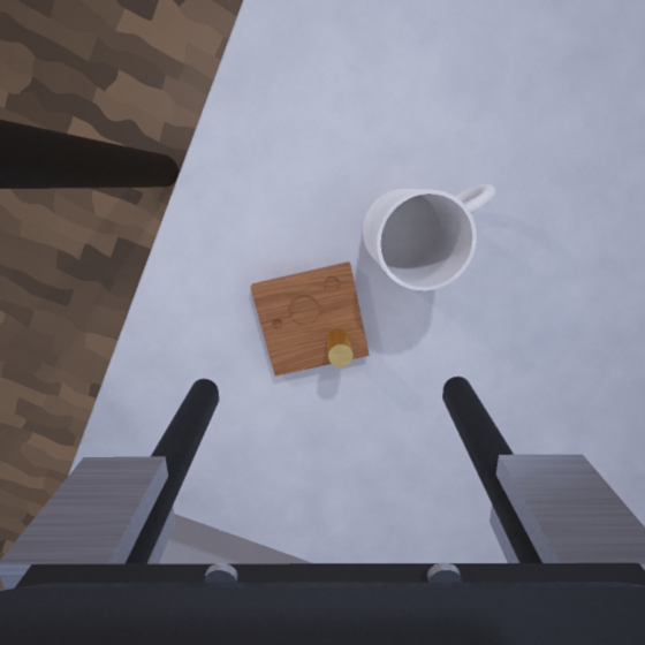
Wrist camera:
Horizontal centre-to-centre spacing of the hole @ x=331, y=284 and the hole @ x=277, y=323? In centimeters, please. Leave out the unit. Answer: 7
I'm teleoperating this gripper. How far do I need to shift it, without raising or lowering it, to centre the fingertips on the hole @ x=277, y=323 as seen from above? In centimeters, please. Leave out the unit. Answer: 8
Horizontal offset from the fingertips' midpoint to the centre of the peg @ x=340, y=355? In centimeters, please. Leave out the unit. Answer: 9
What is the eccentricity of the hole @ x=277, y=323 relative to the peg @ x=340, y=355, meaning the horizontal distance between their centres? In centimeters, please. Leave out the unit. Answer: 6
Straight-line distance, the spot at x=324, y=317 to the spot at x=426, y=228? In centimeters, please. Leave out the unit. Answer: 13
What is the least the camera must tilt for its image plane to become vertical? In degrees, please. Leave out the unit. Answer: 73
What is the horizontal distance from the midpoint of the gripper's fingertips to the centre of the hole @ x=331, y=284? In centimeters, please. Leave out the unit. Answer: 3
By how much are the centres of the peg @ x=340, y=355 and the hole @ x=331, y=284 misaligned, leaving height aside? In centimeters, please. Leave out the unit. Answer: 6
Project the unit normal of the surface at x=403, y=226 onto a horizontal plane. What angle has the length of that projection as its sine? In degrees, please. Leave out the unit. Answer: 0
